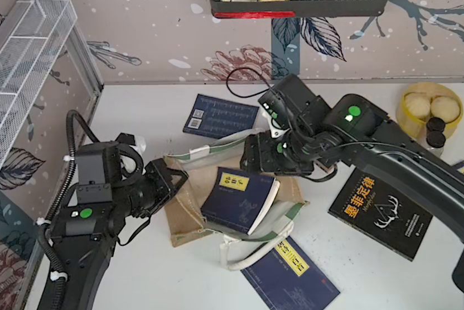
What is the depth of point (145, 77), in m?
1.255
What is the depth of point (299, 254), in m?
0.878
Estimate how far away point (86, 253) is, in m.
0.502
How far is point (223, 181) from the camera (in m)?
0.961
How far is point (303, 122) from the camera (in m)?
0.545
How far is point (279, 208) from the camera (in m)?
0.855
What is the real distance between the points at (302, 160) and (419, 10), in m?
0.707
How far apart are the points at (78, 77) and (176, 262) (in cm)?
64.1
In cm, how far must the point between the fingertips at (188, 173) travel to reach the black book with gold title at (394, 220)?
47.7
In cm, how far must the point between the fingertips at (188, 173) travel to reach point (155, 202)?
10.7
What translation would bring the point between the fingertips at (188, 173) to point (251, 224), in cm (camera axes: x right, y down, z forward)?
12.1, 10.8, 3.4
